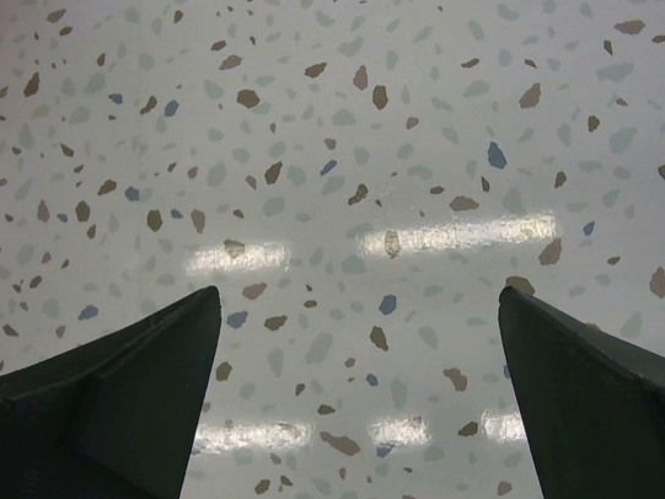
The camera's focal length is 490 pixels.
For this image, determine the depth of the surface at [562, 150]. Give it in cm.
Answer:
The depth of the surface at [562, 150] is 34.4 cm.
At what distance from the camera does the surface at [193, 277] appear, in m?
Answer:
Looking through the camera, the surface at [193, 277] is about 0.401 m away.
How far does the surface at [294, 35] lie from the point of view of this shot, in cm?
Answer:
From where the picture was taken, the surface at [294, 35] is about 40.5 cm away.
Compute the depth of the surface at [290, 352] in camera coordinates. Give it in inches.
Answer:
The surface at [290, 352] sits 14.8 in from the camera.
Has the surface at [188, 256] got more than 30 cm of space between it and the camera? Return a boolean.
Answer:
True
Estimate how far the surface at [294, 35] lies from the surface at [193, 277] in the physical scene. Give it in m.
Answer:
The distance separating the surface at [193, 277] and the surface at [294, 35] is roughly 0.218 m.
